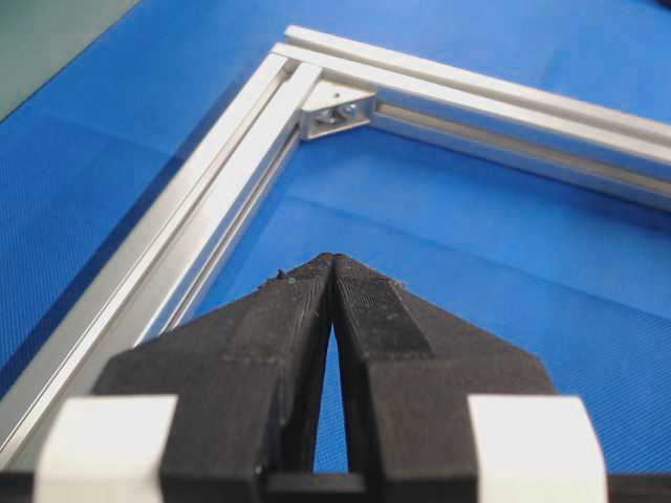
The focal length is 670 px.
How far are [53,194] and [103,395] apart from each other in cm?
24.4

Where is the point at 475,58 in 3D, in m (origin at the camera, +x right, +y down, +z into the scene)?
(0.088, -0.110, 0.386)

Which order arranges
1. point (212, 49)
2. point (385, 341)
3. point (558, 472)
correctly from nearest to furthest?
point (558, 472) < point (385, 341) < point (212, 49)

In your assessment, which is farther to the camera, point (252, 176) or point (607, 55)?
point (607, 55)

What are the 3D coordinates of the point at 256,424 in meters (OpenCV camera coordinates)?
(-0.007, 0.018, 0.066)

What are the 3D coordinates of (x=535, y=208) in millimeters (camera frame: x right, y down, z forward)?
(98, -18, 309)

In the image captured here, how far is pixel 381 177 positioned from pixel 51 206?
0.147m

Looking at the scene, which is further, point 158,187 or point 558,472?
point 158,187

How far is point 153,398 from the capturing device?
0.069 metres

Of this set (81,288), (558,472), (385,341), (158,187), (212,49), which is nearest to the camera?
(558,472)

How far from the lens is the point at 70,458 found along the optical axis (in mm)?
63

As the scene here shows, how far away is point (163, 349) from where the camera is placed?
79mm

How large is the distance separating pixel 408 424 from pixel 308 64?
274mm

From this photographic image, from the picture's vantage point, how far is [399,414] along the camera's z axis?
0.219 feet

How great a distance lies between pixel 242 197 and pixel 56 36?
18.2 centimetres

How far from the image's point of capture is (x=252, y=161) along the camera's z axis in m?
0.276

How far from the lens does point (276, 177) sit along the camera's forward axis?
0.303 metres

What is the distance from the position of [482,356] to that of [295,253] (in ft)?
0.677

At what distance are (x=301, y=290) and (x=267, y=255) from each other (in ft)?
0.537

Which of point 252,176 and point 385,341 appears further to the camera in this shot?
point 252,176

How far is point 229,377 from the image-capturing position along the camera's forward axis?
7.3 cm

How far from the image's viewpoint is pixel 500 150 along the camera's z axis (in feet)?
1.040

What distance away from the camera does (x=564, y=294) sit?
277 millimetres
